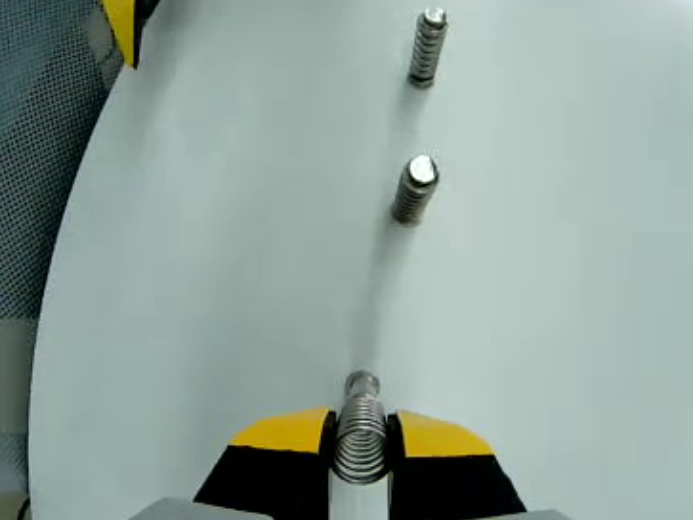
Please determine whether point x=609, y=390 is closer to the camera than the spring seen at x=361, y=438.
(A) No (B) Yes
(A) No
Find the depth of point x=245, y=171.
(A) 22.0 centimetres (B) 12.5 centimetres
(A) 22.0 centimetres
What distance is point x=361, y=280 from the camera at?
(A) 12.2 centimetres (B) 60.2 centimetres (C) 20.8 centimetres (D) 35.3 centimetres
(C) 20.8 centimetres
